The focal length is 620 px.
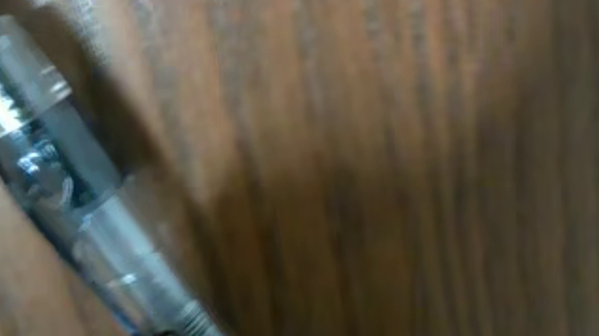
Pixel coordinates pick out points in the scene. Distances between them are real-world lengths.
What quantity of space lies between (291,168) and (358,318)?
2.8 cm

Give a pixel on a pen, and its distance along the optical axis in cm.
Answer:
(87, 229), 8.0 cm

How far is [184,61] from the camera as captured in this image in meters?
0.080

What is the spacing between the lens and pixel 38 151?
75 mm

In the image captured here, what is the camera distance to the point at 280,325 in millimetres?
97

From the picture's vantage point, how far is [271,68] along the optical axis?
82 mm

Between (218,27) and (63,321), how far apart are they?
0.166ft

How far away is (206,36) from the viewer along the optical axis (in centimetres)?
7.9

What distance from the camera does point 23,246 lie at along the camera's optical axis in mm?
87

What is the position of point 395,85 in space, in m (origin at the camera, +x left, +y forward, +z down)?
(-0.013, 0.084, -0.011)

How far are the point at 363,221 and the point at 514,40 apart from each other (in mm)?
33

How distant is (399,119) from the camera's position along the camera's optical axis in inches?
3.40

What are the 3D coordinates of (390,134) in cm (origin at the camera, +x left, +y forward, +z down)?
(-1.3, 8.7, -0.5)

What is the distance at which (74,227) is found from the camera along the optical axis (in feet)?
0.263

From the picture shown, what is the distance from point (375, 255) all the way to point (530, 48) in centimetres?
3.7
